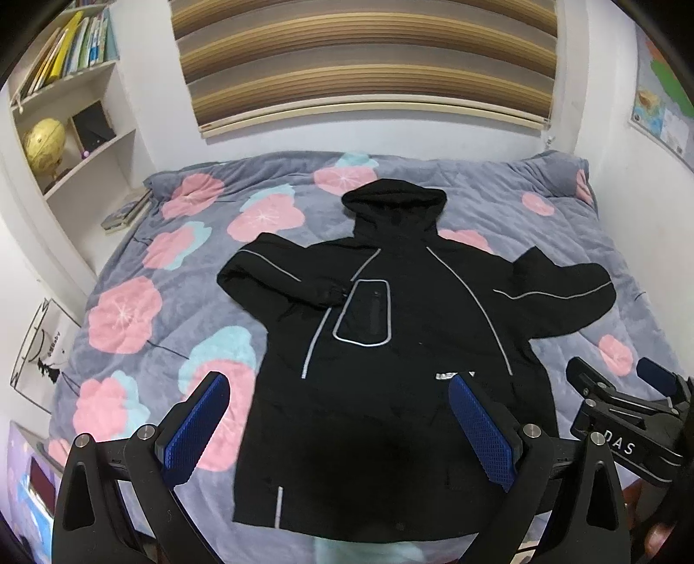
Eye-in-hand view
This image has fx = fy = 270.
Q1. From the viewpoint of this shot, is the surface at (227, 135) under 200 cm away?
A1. Yes

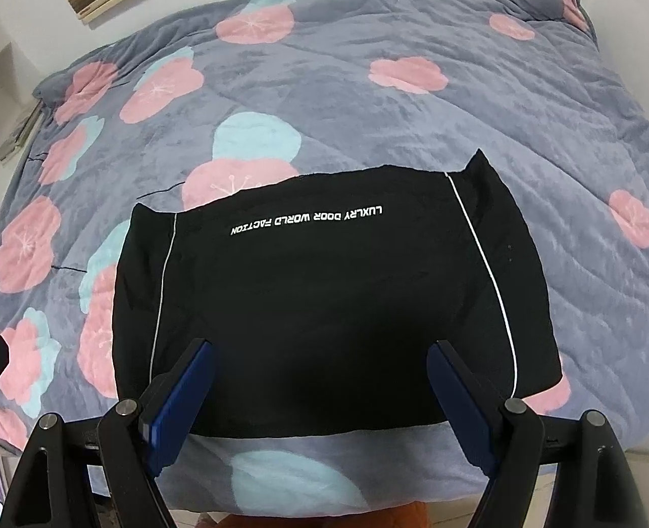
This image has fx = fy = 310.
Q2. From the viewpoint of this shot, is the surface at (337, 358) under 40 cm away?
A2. Yes

